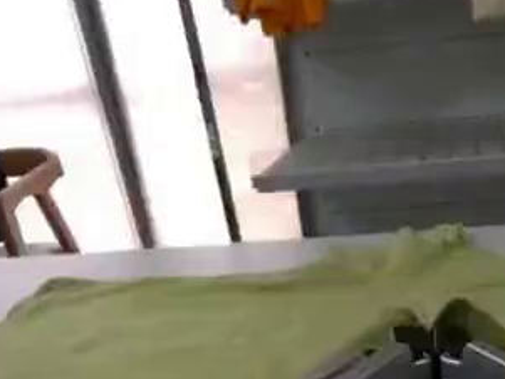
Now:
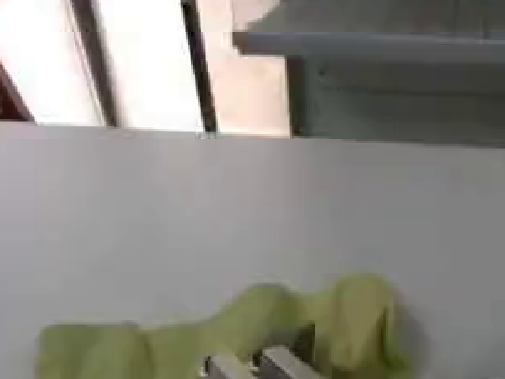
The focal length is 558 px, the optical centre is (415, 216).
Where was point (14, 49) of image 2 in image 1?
[72, 211]
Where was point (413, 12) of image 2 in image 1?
[393, 144]
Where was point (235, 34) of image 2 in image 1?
[254, 178]
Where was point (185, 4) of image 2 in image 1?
[215, 158]
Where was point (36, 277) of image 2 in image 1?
[152, 322]
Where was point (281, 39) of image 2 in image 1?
[291, 177]
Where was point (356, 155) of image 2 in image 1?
[336, 243]
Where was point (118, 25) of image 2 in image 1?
[158, 182]
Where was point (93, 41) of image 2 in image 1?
[137, 196]
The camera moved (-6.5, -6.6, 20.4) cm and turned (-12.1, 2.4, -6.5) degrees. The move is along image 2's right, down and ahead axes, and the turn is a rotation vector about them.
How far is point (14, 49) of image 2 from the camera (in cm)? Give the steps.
Match in image 1: (72, 211)
Lens distortion: too large to triangulate
Depth ≈ 168.1 cm
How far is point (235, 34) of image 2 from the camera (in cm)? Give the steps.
Match in image 1: (254, 178)
Lens distortion: small
With the camera's turn undone = (254, 178) rotated by (12.1, -2.4, 6.5) degrees = (234, 34)
Disparity in x = 234 − 235 = -1 px, too small to triangulate
Depth ≈ 91.7 cm
